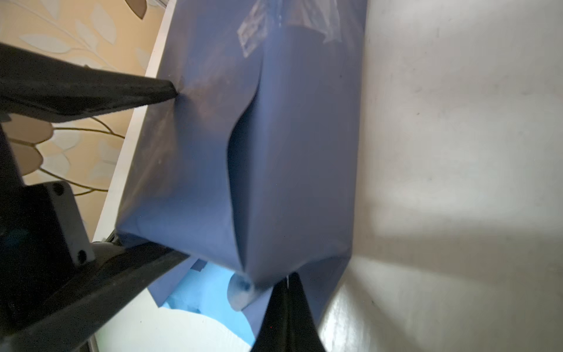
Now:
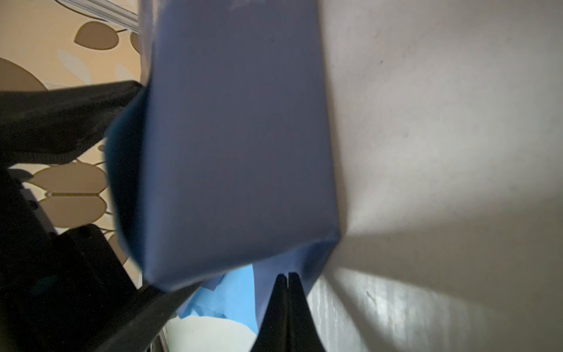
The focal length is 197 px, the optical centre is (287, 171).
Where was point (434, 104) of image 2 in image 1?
[458, 161]
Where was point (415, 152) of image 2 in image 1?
[436, 194]
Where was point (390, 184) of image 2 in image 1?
[409, 214]
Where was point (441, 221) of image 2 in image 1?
[448, 252]
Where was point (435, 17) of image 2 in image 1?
[467, 94]
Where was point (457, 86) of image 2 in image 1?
[479, 153]
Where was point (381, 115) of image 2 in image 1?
[411, 157]
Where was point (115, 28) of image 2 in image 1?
out of view
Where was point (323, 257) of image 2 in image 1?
[332, 266]
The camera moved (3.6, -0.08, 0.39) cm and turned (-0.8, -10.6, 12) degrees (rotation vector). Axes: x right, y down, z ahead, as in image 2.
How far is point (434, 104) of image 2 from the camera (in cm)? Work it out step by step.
Match in image 1: (458, 161)
Lens distortion: small
Without the rotation = (458, 161) rotated by (0.8, 10.6, -12) degrees = (527, 109)
Disparity in x = 527 - 434 = 93 px
Pixels from centre = 527 - 287 = 240 px
Depth = (focal length × move right - pixels from centre × move ahead) / disparity = (197 × 3.6 - 240 × 0.39) / 93 = (709.2 - 93.6) / 93 = 615.6 / 93 = 6.6 cm
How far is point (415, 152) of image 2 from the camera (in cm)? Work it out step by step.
Match in image 1: (436, 194)
Lens distortion: small
Without the rotation = (436, 194) rotated by (0.8, 10.6, -12) degrees = (505, 154)
Disparity in x = 505 - 415 = 90 px
Pixels from centre = 505 - 287 = 218 px
Depth = (focal length × move right - pixels from centre × move ahead) / disparity = (197 × 3.6 - 218 × 0.39) / 90 = (709.2 - 85.02) / 90 = 624.18 / 90 = 6.9 cm
